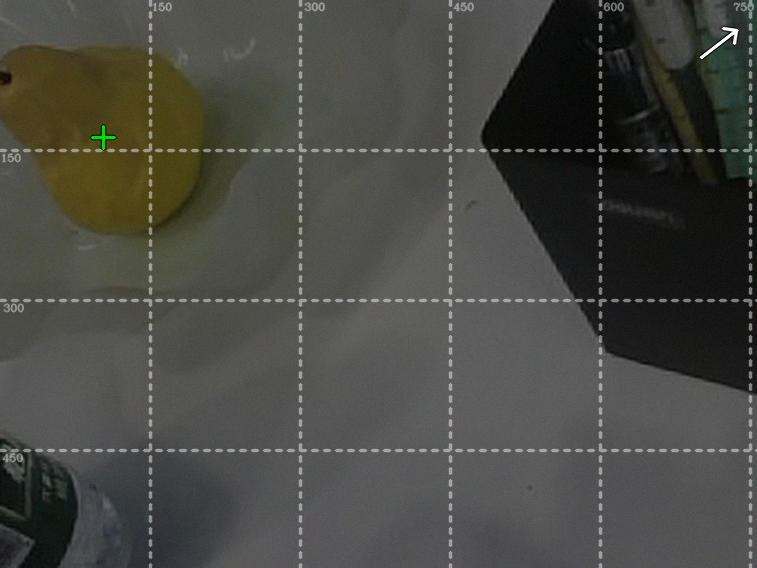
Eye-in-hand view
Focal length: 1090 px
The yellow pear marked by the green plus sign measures 70 millimeters across.
